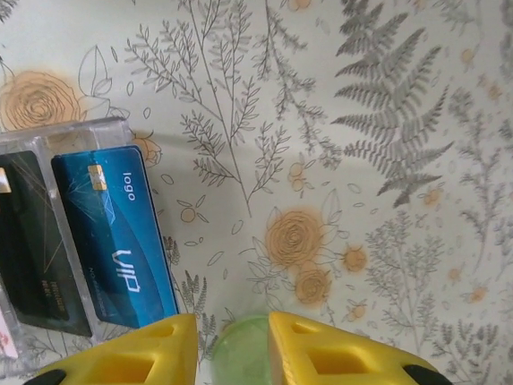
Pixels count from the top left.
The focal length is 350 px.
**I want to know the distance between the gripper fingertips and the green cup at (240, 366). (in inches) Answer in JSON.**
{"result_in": 6.8}

